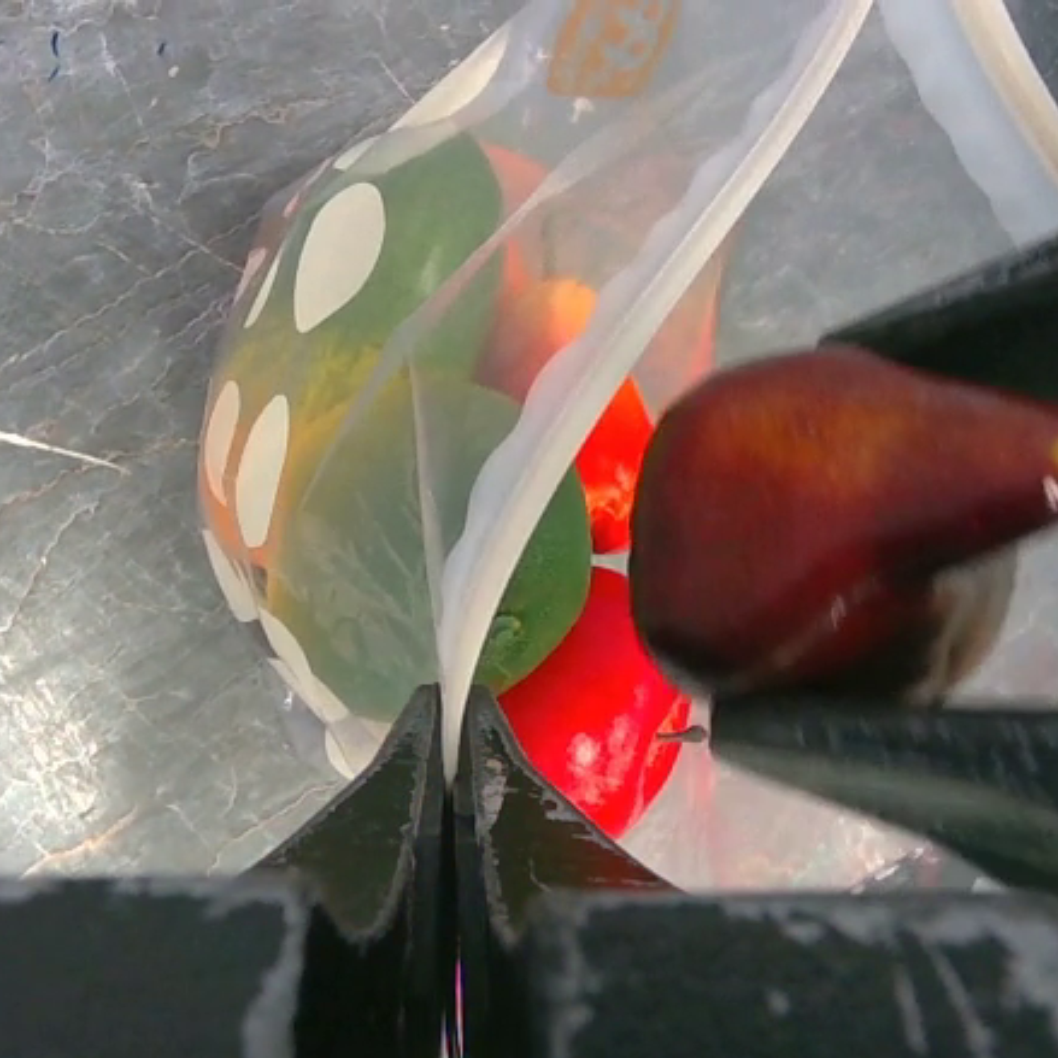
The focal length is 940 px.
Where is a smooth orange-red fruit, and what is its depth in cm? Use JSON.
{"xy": [818, 488], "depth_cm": 10.1}
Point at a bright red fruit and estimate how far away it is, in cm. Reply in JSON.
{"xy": [591, 712], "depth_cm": 23.4}
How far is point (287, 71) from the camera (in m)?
0.310
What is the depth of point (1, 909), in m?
0.033
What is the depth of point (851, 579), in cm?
9.9
